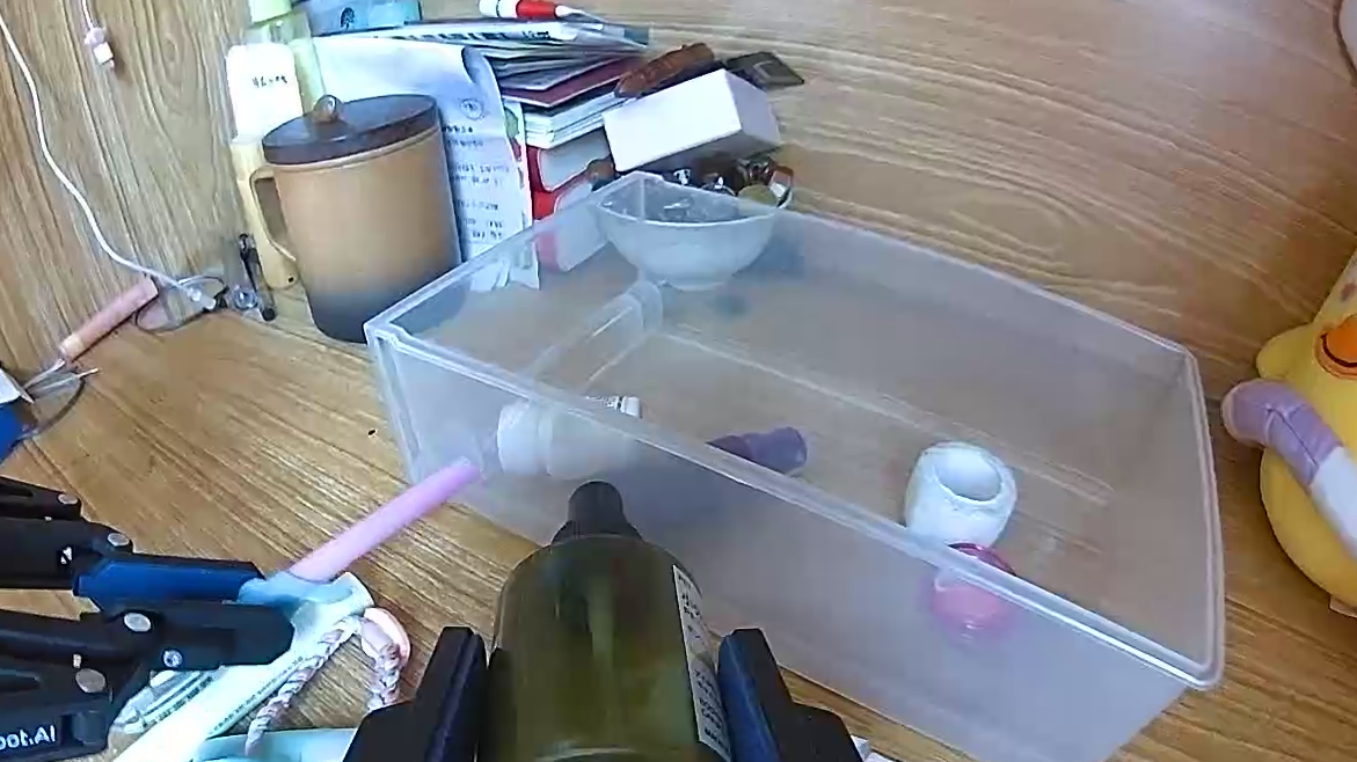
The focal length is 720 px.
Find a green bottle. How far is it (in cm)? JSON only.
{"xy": [606, 754], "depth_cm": 8.7}
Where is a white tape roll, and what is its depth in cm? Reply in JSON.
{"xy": [960, 492], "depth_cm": 22.8}
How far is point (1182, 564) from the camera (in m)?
0.15
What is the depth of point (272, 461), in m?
0.29
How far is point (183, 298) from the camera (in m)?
0.42
